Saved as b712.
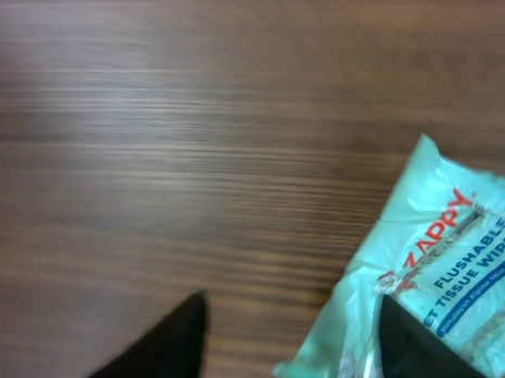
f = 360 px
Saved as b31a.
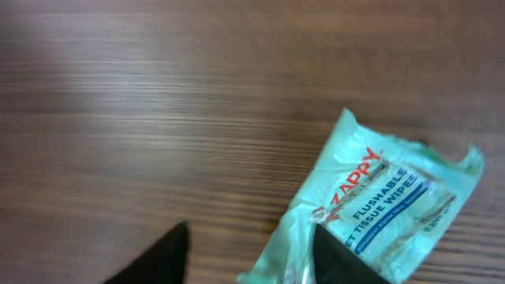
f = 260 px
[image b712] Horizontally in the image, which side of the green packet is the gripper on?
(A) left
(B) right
(A)
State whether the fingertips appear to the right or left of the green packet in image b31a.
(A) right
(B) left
(B)
